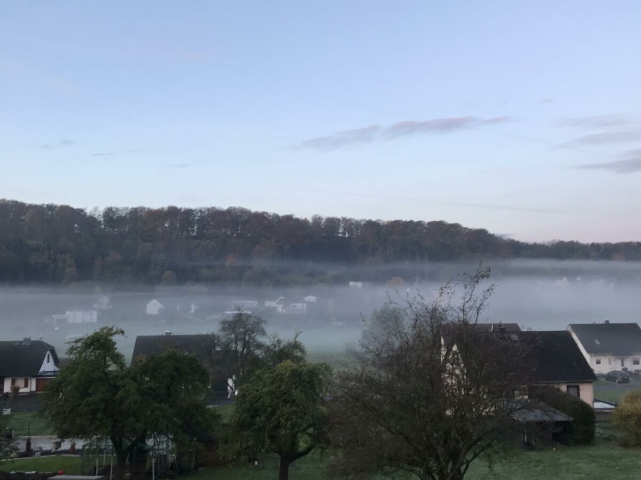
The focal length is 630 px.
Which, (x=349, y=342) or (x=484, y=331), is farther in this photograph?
(x=349, y=342)

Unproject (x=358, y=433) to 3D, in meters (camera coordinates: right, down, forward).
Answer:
(0.82, 4.14, 13.48)

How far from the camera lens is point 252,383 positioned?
22031 mm

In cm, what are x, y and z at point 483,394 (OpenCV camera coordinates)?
(343, 326, 1326)

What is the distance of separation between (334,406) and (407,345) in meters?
2.40

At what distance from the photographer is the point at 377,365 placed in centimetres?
1400

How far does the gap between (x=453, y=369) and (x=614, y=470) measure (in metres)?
12.1

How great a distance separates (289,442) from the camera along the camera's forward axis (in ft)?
67.4

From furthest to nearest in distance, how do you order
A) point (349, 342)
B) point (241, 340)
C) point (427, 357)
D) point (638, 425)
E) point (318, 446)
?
point (349, 342) → point (241, 340) → point (638, 425) → point (318, 446) → point (427, 357)

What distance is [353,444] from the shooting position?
14.0 metres

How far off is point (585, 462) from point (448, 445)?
13.2m

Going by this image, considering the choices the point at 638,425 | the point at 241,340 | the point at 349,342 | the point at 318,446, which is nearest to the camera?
the point at 318,446

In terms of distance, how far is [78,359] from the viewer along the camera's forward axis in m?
22.9

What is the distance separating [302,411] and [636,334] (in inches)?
2001

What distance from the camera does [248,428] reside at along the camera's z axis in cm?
2098

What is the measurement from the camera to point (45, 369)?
164 feet

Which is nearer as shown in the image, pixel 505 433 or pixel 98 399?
pixel 505 433

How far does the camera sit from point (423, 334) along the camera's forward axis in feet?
46.5

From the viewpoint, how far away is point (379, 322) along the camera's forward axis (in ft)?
137

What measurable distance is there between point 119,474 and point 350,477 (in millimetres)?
9887

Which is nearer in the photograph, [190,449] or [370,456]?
[370,456]

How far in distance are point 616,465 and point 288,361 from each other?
1248 centimetres

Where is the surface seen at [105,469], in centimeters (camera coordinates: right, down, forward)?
(-823, 879, 2414)
